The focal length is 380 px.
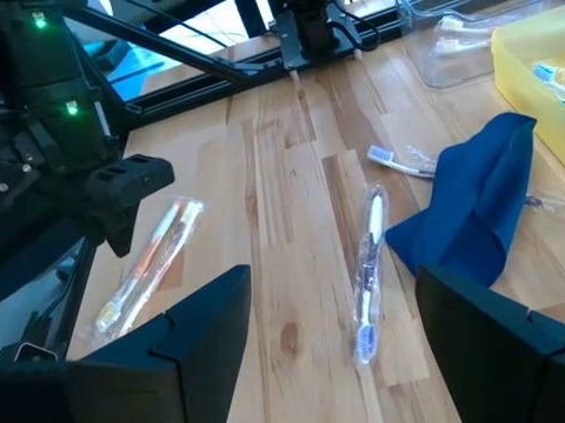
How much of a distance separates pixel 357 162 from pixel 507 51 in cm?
20.4

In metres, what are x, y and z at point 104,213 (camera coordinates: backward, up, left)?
(-0.317, -0.001, 0.145)

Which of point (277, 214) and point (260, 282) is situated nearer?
point (260, 282)

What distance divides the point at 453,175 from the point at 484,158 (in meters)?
0.032

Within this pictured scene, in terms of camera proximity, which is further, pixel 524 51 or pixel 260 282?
pixel 524 51

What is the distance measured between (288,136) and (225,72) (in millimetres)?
188

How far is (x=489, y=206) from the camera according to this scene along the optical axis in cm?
33.7

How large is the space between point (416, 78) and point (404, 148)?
143 millimetres

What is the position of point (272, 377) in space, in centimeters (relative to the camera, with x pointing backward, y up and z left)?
(-33.1, -14.5, 0.8)

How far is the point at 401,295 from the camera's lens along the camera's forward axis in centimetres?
33.7

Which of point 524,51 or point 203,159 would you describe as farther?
point 203,159

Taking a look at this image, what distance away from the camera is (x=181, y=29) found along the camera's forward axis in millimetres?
844

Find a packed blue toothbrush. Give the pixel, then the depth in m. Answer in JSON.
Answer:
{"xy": [367, 277], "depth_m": 0.351}

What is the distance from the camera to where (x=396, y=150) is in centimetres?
44.9

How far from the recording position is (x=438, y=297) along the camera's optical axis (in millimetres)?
88

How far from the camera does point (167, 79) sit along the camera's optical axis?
2.477ft

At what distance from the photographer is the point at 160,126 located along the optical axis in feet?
2.192

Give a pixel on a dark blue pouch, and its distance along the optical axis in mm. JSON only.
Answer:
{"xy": [473, 212], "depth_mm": 339}

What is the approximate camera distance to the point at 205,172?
1.789 feet
